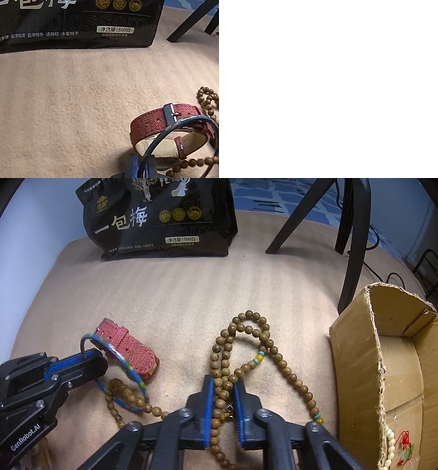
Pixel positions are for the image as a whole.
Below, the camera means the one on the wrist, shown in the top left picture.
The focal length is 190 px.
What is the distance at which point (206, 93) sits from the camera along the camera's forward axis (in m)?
0.21

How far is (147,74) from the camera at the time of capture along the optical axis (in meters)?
0.21

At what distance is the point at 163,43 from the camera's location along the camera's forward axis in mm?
272

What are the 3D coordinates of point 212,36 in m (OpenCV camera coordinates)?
(0.209, -0.116, 0.340)

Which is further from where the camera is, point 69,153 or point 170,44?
point 170,44

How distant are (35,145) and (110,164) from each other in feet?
0.20

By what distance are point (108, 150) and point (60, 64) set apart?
0.11m

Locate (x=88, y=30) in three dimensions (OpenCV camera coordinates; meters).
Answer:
(-0.027, -0.071, 0.221)

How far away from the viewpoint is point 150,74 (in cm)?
21.5

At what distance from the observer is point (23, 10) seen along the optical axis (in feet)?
0.62

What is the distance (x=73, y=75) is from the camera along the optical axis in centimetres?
19.4

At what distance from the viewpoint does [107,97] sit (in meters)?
0.18

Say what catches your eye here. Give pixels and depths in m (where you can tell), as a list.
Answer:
- beads (211,102): 0.199 m
- red woven watch strap (153,124): 0.113 m
- thin blue bangle (175,124)
- beige blanket (17,118): 0.150 m

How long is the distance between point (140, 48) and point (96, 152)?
6.31 inches

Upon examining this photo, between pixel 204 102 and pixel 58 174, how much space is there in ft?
0.55

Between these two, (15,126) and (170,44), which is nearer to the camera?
(15,126)

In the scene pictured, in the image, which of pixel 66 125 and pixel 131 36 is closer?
pixel 66 125

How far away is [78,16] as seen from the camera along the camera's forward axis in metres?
0.21
